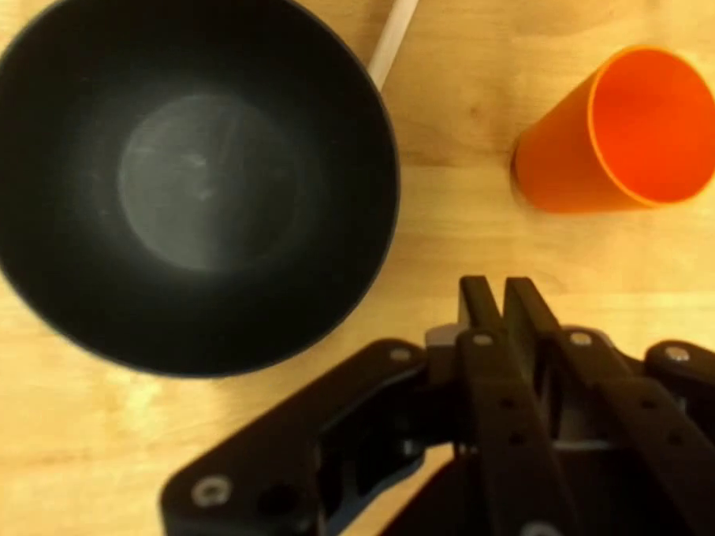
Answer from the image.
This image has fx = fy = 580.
| the orange cup length estimate | 10.0 centimetres. |
| the black bowl z-depth | 30.1 centimetres. |
| the orange cup observed depth | 31.7 centimetres. |
| the orange cup_width | 6.8 centimetres. |
